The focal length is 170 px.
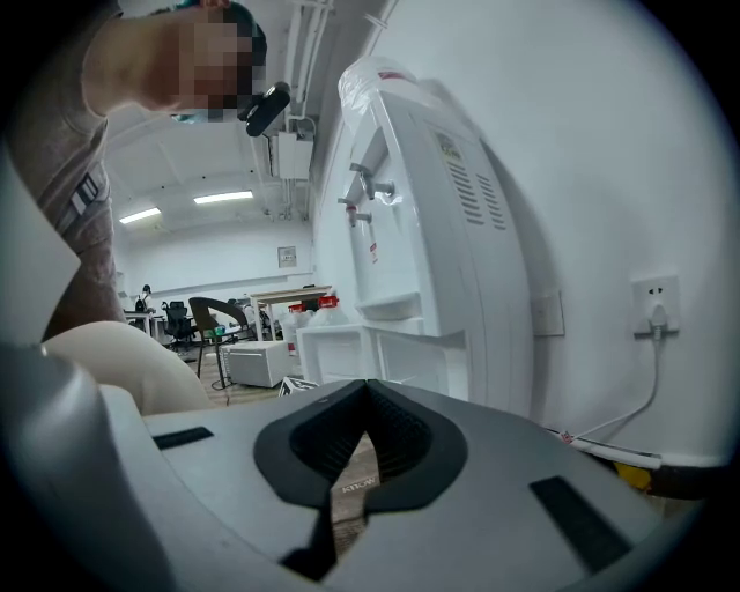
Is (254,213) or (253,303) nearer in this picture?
(253,303)

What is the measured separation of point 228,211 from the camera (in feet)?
10.979

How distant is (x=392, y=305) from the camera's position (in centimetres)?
24.0

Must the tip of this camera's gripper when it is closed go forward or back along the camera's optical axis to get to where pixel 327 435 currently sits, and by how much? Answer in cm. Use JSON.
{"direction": "back", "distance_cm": 4.0}

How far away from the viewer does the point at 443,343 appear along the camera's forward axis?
0.233 meters

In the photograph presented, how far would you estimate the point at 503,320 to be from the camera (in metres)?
0.242

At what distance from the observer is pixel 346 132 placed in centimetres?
130.0

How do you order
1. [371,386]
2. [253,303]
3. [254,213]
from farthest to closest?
1. [254,213]
2. [253,303]
3. [371,386]

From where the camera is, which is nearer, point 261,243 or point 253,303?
point 253,303

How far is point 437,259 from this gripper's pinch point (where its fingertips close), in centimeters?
15.5

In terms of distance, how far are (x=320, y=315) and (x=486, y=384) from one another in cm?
96.3

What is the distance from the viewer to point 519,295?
0.275m

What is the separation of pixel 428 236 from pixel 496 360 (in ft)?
0.708

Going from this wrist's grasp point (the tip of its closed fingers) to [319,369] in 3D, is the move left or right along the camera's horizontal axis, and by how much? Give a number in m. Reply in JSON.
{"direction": "left", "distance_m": 0.173}

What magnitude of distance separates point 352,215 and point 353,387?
36.7 cm

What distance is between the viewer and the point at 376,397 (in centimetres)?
9.3

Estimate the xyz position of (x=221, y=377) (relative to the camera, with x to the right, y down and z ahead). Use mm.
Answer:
(-1039, 607, 935)

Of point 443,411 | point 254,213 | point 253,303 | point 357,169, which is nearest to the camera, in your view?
point 443,411

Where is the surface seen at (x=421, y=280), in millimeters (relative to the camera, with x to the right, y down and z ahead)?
(63, -13, 206)

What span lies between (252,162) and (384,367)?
4096 mm

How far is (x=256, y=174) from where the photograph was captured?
2822 millimetres

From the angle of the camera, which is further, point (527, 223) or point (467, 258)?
point (527, 223)

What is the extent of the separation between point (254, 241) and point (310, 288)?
2.972m

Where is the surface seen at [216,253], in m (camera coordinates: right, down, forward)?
(-3.771, -0.924, 3.464)

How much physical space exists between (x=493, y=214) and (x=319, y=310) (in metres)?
0.998

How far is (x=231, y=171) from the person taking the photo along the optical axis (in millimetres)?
2541

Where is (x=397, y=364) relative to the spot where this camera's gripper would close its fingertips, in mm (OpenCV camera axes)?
(80, 143, 334)
